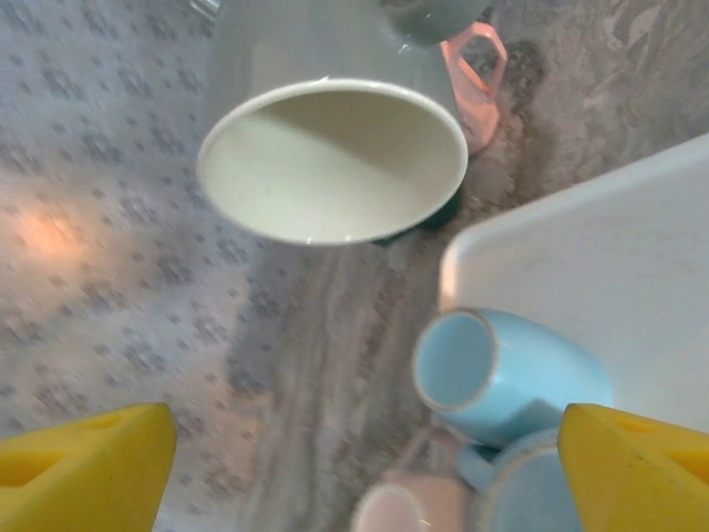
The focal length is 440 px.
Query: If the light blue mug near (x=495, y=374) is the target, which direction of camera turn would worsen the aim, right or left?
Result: Left
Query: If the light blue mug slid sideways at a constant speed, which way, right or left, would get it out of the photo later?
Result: Left
